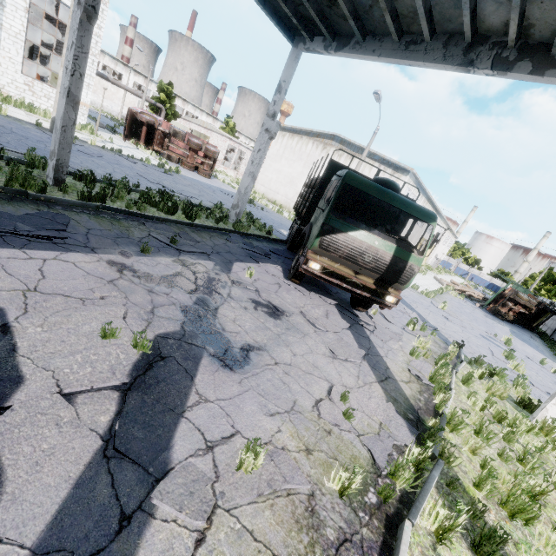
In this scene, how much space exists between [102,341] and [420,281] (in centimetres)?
2667

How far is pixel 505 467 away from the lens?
486 cm

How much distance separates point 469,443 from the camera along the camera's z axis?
4.84 meters

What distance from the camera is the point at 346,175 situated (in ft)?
23.2

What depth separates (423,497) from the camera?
334 centimetres

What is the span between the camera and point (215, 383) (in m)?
3.75

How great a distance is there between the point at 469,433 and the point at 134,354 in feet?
20.2

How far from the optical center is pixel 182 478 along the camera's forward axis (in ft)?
8.23

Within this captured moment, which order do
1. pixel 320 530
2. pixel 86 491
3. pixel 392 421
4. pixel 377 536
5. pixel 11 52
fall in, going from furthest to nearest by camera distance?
pixel 11 52 > pixel 392 421 > pixel 377 536 > pixel 320 530 > pixel 86 491

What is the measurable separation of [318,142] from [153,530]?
31900mm

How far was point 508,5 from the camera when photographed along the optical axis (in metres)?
6.55

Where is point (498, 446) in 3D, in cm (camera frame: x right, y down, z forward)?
(426, 327, 538)

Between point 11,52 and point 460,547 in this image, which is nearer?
point 460,547

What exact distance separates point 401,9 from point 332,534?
11888 millimetres

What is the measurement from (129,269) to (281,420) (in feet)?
13.1

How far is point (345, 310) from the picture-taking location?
8.72 meters

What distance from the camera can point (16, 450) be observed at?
217 centimetres

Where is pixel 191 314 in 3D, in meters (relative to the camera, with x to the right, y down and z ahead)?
(-1.54, 0.66, 4.97)

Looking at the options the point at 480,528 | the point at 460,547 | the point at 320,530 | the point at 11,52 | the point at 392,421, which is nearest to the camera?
the point at 320,530

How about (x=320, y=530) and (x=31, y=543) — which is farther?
(x=320, y=530)

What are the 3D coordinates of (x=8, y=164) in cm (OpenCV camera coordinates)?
(-739, -311, 762)

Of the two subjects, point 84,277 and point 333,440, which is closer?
point 333,440

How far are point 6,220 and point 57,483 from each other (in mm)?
5186
